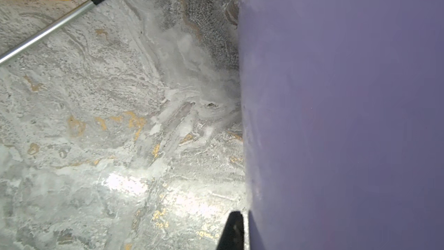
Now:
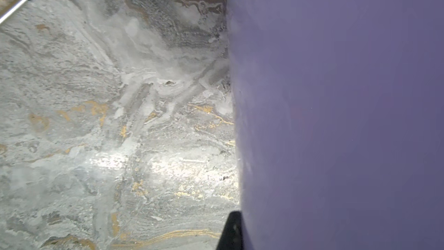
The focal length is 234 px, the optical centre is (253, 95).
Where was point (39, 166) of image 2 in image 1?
[64, 174]
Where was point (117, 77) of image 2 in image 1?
[161, 91]
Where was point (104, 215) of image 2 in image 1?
[117, 244]
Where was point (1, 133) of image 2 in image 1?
[37, 132]
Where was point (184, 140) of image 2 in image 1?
[216, 171]
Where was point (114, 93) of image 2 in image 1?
[154, 107]
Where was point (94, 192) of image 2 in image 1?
[112, 214]
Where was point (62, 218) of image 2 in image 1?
[73, 238]
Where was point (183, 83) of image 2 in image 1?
[225, 107]
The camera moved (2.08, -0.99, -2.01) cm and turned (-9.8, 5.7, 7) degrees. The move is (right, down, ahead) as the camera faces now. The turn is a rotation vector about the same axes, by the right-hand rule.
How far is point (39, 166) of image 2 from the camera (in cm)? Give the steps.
Match in image 1: (64, 174)
Lens distortion: small, but non-square pixels can throw off triangulation
Estimated depth ~ 19.2 cm
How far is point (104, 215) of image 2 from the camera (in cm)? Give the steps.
Match in image 1: (117, 244)
Lens distortion: small, but non-square pixels can throw off triangulation
Estimated depth ~ 22.0 cm
